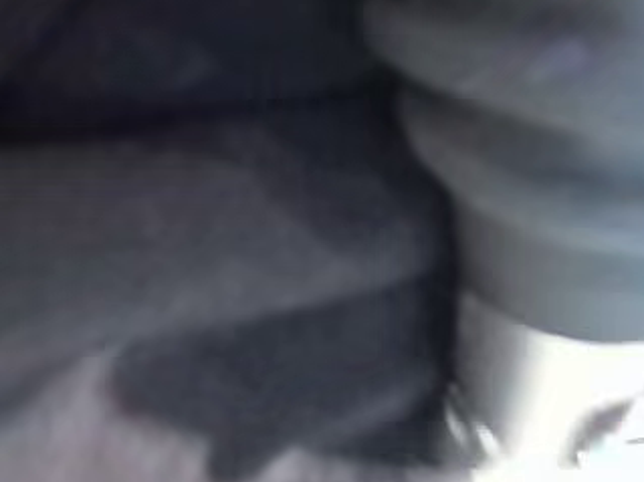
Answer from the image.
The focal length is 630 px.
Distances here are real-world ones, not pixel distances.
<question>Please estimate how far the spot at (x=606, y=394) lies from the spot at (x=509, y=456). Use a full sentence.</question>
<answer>A straight line from the spot at (x=606, y=394) to the spot at (x=509, y=456) would be 0.021 metres long.</answer>
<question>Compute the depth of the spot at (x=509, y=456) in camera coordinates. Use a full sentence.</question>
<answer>From the look of it, the spot at (x=509, y=456) is 0.109 metres from the camera.</answer>
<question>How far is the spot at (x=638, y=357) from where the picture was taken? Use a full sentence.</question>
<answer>The depth of the spot at (x=638, y=357) is 0.092 metres.</answer>
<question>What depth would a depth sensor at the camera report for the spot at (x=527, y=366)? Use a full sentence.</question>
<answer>The camera sees the spot at (x=527, y=366) at a depth of 0.096 metres.</answer>
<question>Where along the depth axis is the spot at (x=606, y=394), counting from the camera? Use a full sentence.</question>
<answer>The estimated depth of the spot at (x=606, y=394) from the camera is 0.096 metres.</answer>
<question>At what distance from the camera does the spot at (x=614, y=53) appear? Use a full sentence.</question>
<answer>The spot at (x=614, y=53) is at a depth of 0.073 metres.</answer>
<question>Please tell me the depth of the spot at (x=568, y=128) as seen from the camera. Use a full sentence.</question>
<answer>The range from the camera to the spot at (x=568, y=128) is 0.083 metres.</answer>
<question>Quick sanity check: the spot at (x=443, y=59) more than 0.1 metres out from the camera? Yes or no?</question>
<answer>no</answer>
